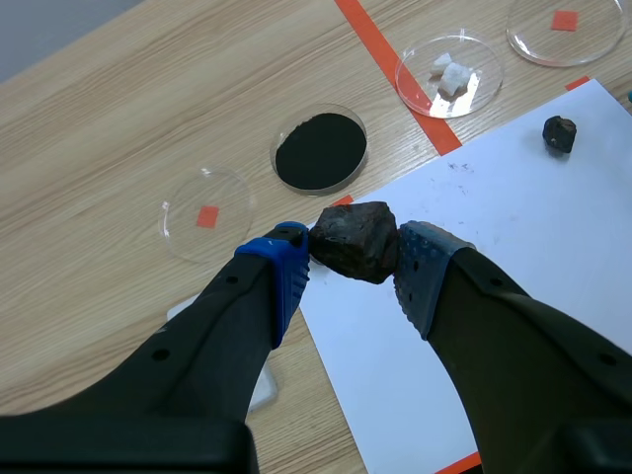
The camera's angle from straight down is 25 degrees.
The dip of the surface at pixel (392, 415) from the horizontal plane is 0 degrees.
